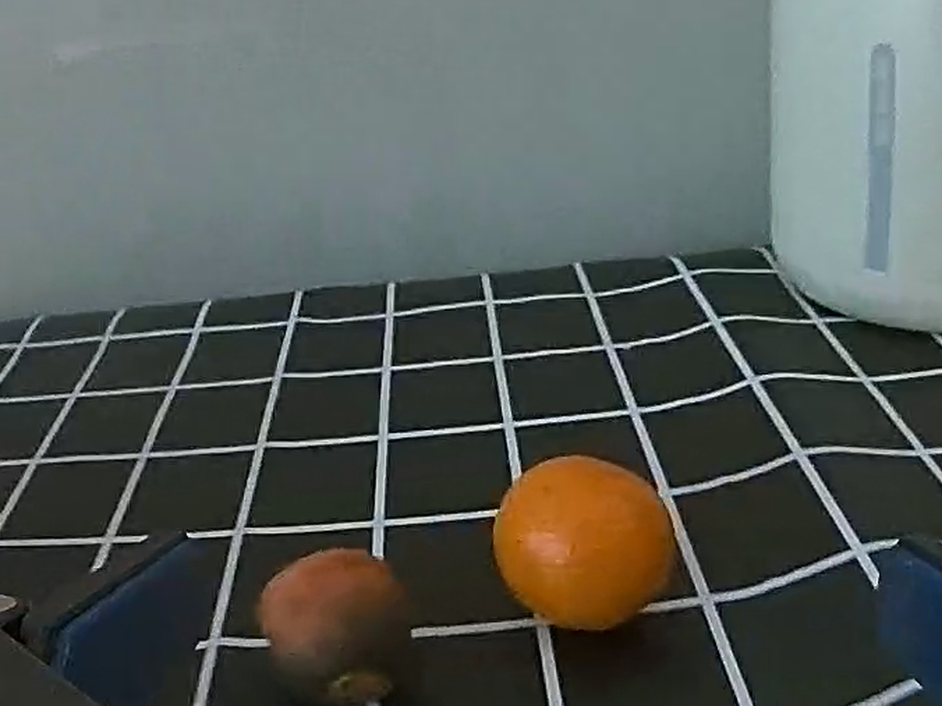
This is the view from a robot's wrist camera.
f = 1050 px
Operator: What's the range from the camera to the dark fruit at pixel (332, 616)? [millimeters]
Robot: about 194 mm
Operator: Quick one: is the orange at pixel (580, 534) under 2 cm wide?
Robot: no
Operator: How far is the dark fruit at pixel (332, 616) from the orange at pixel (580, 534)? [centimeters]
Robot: about 5.3 cm
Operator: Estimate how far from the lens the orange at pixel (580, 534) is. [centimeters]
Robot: about 21.0 cm
